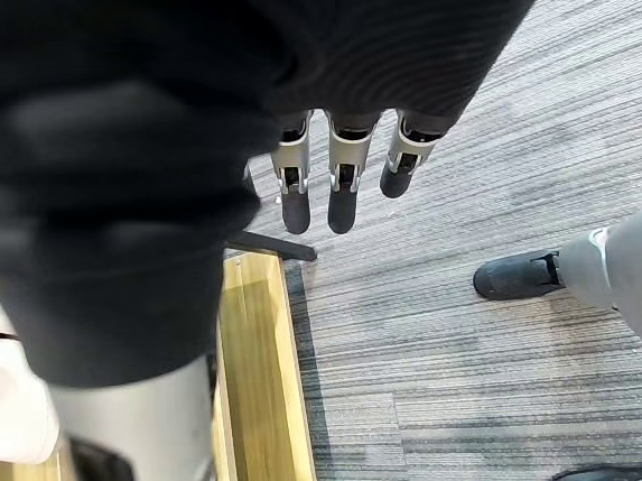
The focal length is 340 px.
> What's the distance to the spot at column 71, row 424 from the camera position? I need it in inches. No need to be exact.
2 inches
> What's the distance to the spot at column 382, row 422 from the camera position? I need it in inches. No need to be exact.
23 inches
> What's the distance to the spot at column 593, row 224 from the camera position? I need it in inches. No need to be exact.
19 inches
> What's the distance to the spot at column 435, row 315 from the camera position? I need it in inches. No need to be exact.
22 inches
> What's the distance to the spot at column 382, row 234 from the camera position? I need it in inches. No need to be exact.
24 inches
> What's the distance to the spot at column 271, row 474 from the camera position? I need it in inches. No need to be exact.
22 inches
